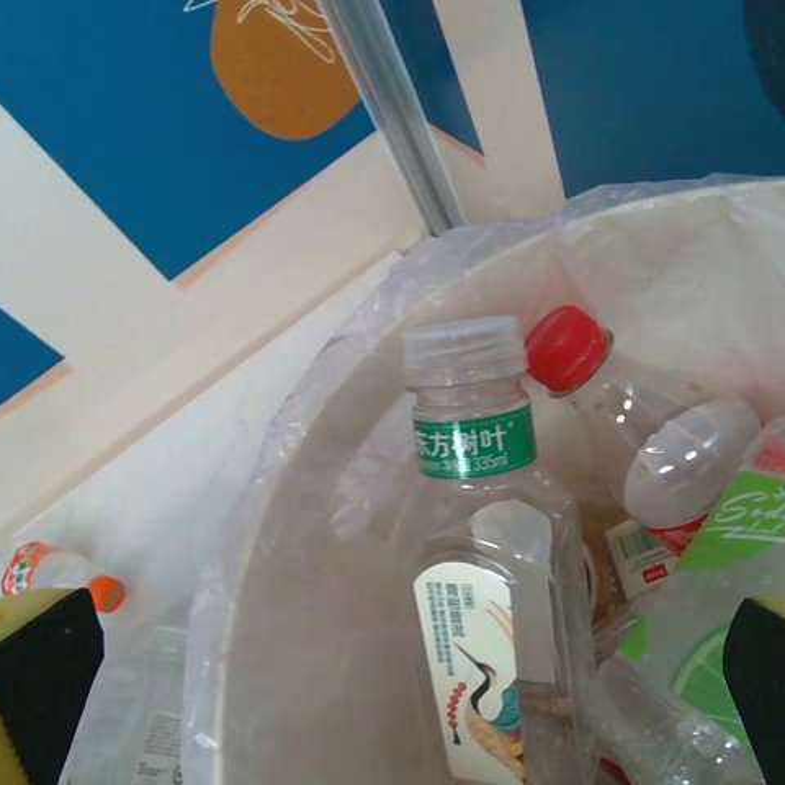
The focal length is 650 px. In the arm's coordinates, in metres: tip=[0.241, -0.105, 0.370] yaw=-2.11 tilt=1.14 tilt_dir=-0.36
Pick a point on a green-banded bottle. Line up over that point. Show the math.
Green-banded bottle: at (475, 493)
Going straight down, the gripper lands at: (574, 754)
Offset right in the picture ≈ -0.012 m
Offset up in the picture ≈ 0.066 m
Picture right, in the arm's axes = (cos(yaw), sin(yaw)) = (cos(-2.11), sin(-2.11)) = (-0.513, -0.858)
Picture up, in the arm's axes = (-sin(yaw), cos(yaw)) = (0.858, -0.513)
Move = offset right × picture right + offset up × picture up = -0.012 × (-0.513, -0.858) + 0.066 × (0.858, -0.513) = (0.063, -0.024) m
Target = tip + move = (0.241, -0.105) + (0.063, -0.024) = (0.304, -0.129) m
Distance to move = √(0.063² + (-0.024)²) = 0.067 m
Lined up already (within 0.02 m)? 0.067 ≥ 0.02, so no
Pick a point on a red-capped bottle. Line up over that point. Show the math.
Red-capped bottle: at (602, 385)
Going straight down, the gripper lands at: (574, 754)
Offset right in the picture ≈ 0.033 m
Offset up in the picture ≈ 0.112 m
Picture right, in the arm's axes = (cos(yaw), sin(yaw)) = (cos(-2.11), sin(-2.11)) = (-0.513, -0.858)
Picture up, in the arm's axes = (-sin(yaw), cos(yaw)) = (0.858, -0.513)
Move = offset right × picture right + offset up × picture up = 0.033 × (-0.513, -0.858) + 0.112 × (0.858, -0.513) = (0.079, -0.086) m
Target = tip + move = (0.241, -0.105) + (0.079, -0.086) = (0.320, -0.191) m
Distance to move = √(0.079² + (-0.086)²) = 0.117 m
Lined up already (within 0.02 m)? 0.117 ≥ 0.02, so no
